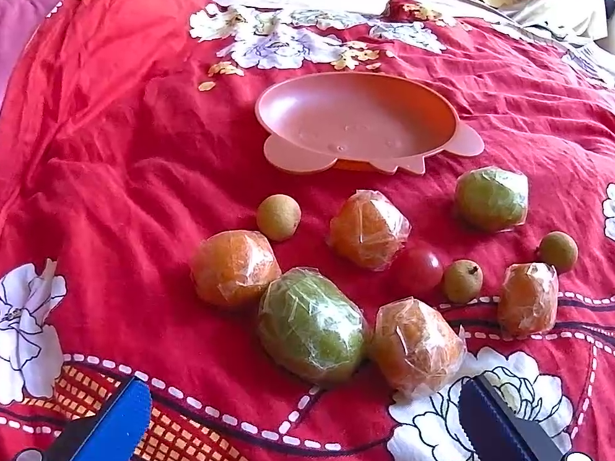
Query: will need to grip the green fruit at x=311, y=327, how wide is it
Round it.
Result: 2 inches
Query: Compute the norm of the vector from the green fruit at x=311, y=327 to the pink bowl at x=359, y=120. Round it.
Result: 8 inches
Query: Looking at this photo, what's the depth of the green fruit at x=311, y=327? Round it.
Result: 6 inches
